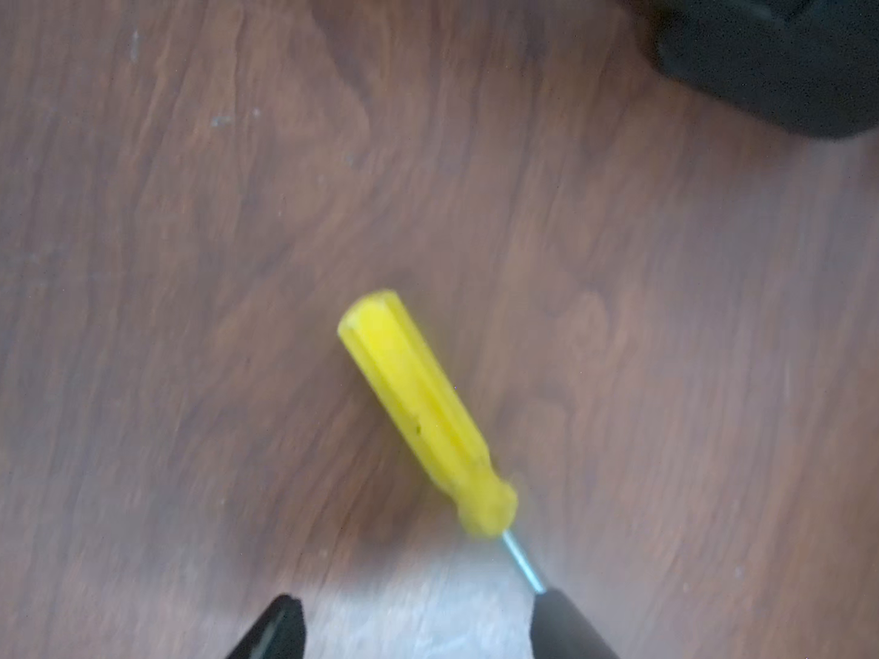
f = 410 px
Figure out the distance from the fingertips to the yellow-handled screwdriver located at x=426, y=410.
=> Roughly 4 cm.
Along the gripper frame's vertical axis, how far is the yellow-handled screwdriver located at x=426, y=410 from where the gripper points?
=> 3 cm up.
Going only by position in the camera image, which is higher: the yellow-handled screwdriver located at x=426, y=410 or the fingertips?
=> The yellow-handled screwdriver located at x=426, y=410.
